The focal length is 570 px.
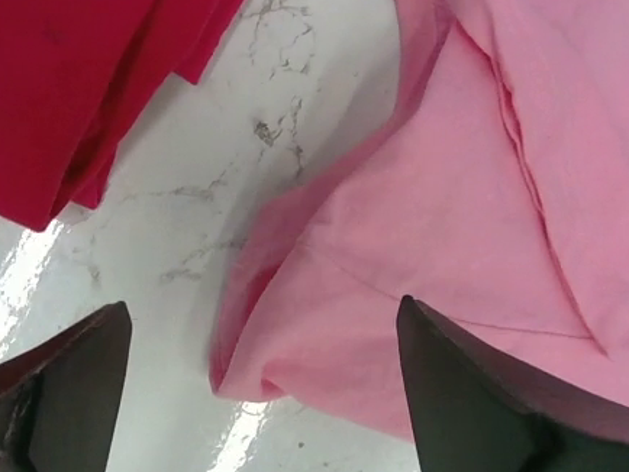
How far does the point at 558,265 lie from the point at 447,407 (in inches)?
6.83

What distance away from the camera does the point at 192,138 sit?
0.741ft

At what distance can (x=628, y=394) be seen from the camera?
27.4 centimetres

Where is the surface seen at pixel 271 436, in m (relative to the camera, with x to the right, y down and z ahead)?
(-0.019, 0.086, 0.242)

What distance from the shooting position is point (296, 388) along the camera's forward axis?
22.7 cm

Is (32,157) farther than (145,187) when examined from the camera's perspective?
No

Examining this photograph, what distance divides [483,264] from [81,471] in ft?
0.596

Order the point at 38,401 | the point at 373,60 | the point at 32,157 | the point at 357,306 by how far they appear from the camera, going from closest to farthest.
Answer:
the point at 38,401 → the point at 32,157 → the point at 357,306 → the point at 373,60

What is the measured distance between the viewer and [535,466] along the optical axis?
7.5 cm

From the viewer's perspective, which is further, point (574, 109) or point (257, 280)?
point (574, 109)

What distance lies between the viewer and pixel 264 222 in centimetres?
23.4

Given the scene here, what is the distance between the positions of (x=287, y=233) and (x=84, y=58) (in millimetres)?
104

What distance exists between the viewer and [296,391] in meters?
0.228

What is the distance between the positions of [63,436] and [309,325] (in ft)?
0.402

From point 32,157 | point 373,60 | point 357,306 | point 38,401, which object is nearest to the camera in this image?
point 38,401

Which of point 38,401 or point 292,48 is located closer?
point 38,401

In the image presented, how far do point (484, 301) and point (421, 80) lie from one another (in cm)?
9.7

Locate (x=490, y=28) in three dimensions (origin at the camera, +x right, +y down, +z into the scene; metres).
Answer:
(0.069, -0.082, 0.231)

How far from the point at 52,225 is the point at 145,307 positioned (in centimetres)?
4.8

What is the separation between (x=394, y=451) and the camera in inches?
10.17

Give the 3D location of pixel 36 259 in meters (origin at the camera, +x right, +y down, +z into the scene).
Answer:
(-0.107, 0.009, 0.211)

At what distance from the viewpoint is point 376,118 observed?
24.8cm

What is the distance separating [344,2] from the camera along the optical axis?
241 mm
